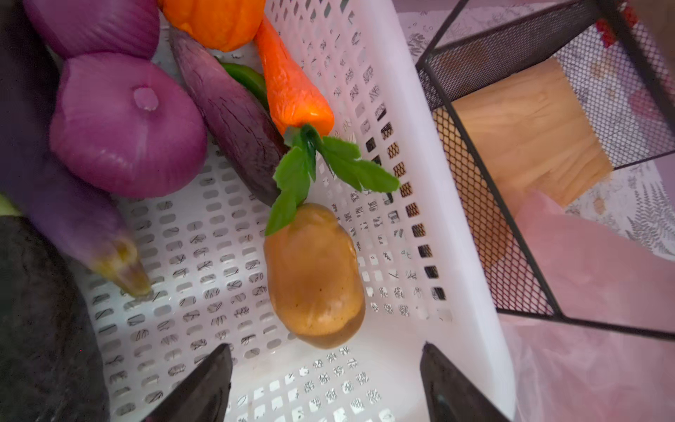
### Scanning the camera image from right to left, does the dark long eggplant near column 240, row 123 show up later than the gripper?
Yes

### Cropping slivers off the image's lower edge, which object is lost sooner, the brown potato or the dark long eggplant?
The brown potato

